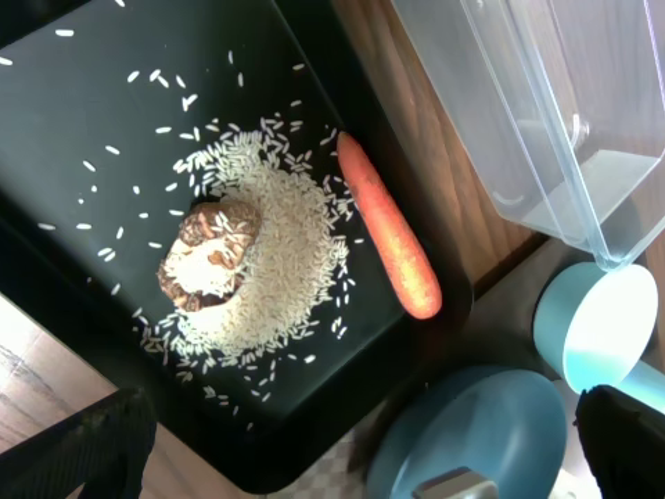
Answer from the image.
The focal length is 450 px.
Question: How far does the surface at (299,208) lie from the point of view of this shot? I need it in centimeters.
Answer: 27.0

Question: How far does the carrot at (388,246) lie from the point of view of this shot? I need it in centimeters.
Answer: 28.2

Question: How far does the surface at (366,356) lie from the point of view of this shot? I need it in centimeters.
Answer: 31.8

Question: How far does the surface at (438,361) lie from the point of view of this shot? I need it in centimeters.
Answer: 34.9

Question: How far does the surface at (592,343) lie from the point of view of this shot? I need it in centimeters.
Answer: 40.2

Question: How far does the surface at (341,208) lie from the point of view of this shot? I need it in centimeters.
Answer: 28.2

